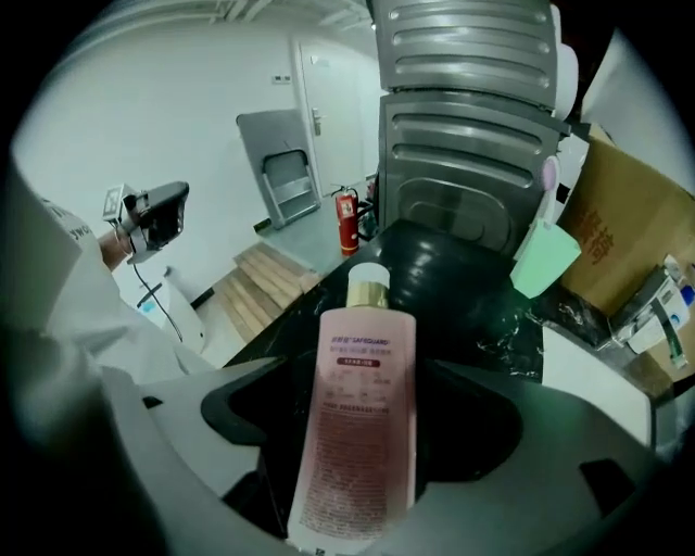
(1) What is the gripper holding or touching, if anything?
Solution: A pink Safeguard bottle
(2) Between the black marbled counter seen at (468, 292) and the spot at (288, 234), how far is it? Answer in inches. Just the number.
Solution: 62.6
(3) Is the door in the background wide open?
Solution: No, the door in the background looks closed.
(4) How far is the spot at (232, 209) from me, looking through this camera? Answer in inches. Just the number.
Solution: 46.6
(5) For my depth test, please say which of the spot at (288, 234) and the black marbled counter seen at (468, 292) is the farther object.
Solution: spot at (288, 234)
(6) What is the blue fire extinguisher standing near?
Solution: The fire extinguisher is red, not blue, and it stands near the door.
